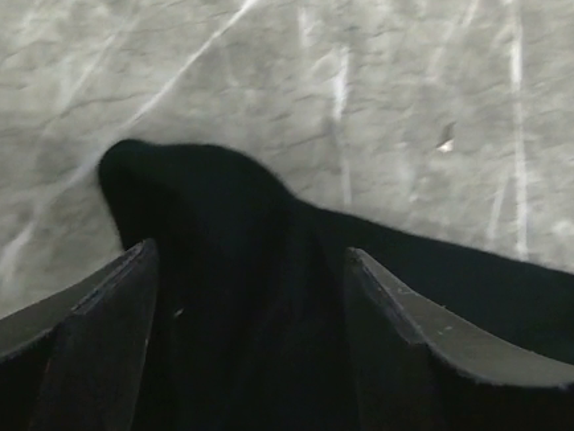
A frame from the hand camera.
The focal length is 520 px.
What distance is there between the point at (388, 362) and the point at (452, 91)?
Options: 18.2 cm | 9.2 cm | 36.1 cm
18.2 cm

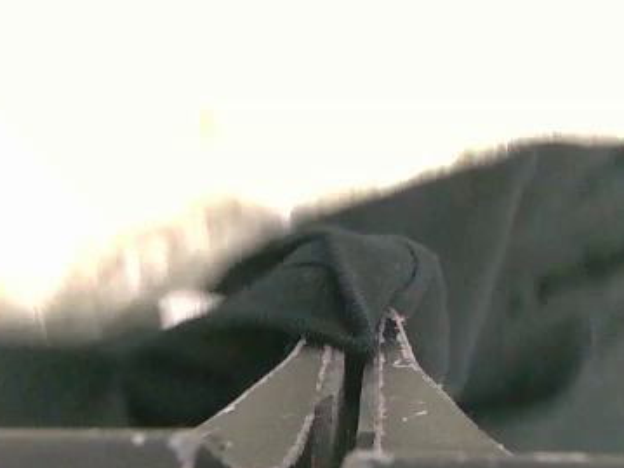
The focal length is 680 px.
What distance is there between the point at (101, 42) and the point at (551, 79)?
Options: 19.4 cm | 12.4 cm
19.4 cm

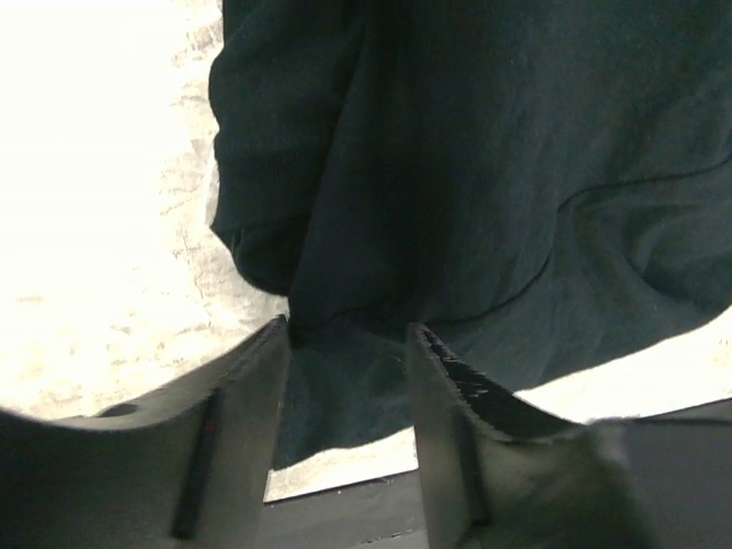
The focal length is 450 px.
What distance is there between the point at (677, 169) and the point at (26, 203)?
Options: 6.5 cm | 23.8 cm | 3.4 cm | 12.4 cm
23.8 cm

